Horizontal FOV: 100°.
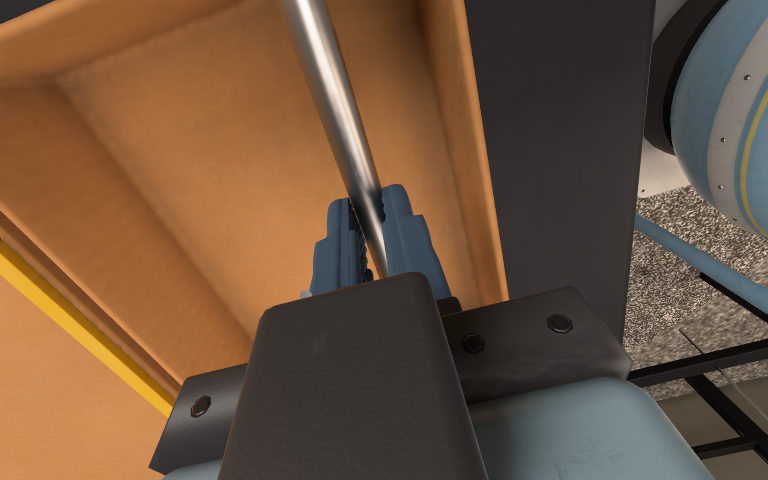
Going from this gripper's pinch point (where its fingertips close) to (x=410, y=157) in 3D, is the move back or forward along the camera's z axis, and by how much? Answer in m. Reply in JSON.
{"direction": "forward", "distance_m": 0.087}

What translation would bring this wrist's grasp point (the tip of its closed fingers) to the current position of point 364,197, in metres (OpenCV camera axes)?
(-0.003, -0.007, -0.014)

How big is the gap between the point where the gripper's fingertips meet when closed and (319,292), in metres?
0.063

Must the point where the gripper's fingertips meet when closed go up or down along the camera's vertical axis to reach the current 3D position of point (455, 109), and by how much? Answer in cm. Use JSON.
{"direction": "up", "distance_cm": 6.0}

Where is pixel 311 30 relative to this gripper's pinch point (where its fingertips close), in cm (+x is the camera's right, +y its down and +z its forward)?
(-1.8, -5.6, -5.3)

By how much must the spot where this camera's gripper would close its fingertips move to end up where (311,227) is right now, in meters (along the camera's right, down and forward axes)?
(-0.055, 0.001, 0.112)

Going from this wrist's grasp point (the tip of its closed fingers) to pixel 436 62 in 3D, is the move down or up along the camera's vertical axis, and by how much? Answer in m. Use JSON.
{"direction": "up", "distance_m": 0.093}

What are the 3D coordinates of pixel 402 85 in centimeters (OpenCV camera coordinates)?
(1.3, -10.5, 21.9)

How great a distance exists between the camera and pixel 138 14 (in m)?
0.151

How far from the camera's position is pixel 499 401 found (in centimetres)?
5.8

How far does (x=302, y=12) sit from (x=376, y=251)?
0.336ft

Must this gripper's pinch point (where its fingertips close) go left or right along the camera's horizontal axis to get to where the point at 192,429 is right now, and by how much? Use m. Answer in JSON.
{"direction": "left", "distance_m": 0.035}

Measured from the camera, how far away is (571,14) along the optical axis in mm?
208

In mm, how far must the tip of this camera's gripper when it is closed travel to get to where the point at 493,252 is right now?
80

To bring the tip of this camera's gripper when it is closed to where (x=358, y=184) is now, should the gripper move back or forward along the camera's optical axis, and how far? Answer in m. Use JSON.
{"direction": "back", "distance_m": 0.018}

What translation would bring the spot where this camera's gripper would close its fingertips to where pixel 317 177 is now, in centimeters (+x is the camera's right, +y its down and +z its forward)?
(-4.6, -3.6, 9.0)

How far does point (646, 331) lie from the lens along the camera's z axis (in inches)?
56.40

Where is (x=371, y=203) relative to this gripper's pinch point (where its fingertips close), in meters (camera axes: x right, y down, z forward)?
(0.000, -0.005, -0.011)
